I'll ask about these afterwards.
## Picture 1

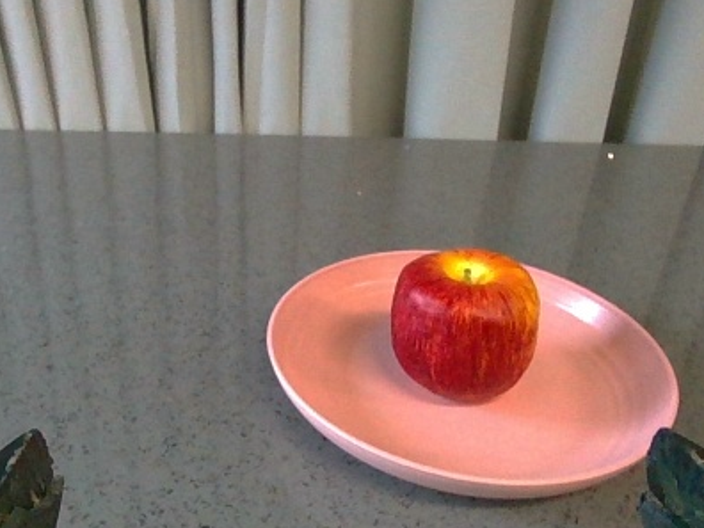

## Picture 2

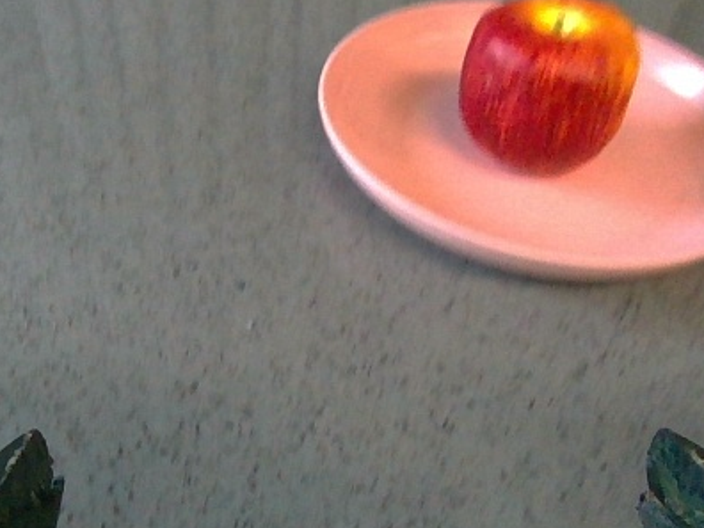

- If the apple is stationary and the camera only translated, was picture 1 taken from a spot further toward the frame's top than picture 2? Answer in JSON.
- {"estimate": "yes"}
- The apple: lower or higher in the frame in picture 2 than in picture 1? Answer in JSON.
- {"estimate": "higher"}
